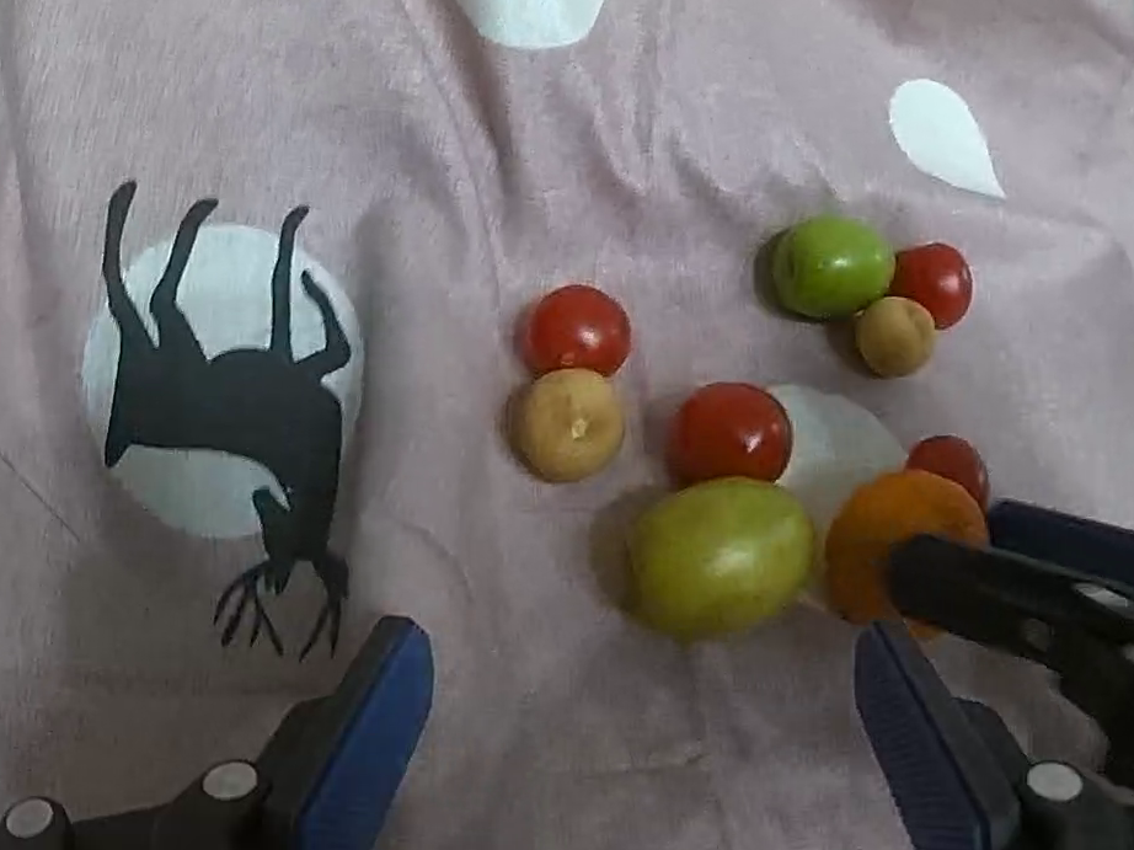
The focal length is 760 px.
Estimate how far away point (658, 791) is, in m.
0.147
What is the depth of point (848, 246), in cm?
22.5
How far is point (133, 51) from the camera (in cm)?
12.6
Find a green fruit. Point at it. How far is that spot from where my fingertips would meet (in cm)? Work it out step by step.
Where the fingertips would meet: pixel (653, 633), depth: about 13.1 cm
Green fruit: pixel (725, 552), depth: about 15.7 cm
Forward = object depth - fingertip depth = 15.7 - 13.1 = 2.6 cm
Right of the fingertips: about 1.5 cm
Down from the fingertips: about -1.0 cm
Distance = sqrt(forward^2 + right^2 + down^2) = sqrt(2.6^2 + 1.5^2 + (-1.0)^2) = 3.2 cm
